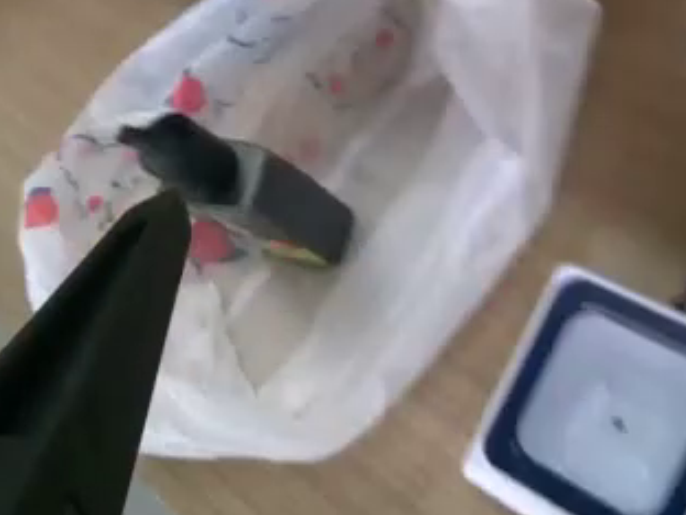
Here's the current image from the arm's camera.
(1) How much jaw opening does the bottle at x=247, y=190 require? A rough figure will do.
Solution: Roughly 0.04 m.
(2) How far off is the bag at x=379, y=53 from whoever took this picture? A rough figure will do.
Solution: Roughly 0.43 m.
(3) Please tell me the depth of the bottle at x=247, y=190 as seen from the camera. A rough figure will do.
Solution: Roughly 0.34 m.
